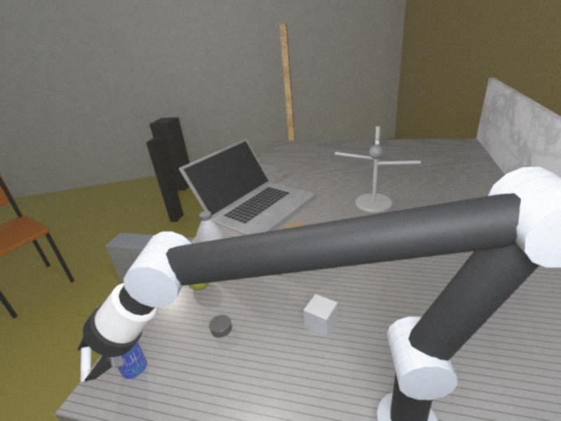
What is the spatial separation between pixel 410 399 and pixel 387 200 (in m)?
0.81

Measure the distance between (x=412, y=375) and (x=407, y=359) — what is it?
0.02 m

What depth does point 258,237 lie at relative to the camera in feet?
1.34

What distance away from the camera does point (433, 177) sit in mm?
1343

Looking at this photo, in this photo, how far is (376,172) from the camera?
1.13m

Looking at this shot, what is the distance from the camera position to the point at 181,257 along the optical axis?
1.412 ft

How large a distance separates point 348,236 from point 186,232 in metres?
2.65

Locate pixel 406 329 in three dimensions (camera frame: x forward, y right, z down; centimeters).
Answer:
(46.1, 17.6, 16.6)

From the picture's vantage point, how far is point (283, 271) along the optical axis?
400 millimetres

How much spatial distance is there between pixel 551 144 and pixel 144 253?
3.800ft

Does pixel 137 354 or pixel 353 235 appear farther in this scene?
pixel 137 354

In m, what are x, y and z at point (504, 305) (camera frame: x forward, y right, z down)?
(0.757, 0.514, 0.218)

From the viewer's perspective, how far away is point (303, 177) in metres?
1.46

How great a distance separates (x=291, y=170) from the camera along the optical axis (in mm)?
1538

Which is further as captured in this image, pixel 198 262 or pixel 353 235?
pixel 198 262

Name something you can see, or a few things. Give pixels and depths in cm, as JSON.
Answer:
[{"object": "battery", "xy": [85, 363], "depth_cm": 52.7}, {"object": "cylinder", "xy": [220, 325], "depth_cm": 75.6}, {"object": "ball", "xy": [376, 151], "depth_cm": 91.9}, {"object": "laptop", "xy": [241, 191], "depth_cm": 131.2}]

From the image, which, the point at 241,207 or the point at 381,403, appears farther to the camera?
the point at 241,207

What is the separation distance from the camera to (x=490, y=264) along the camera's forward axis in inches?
13.84
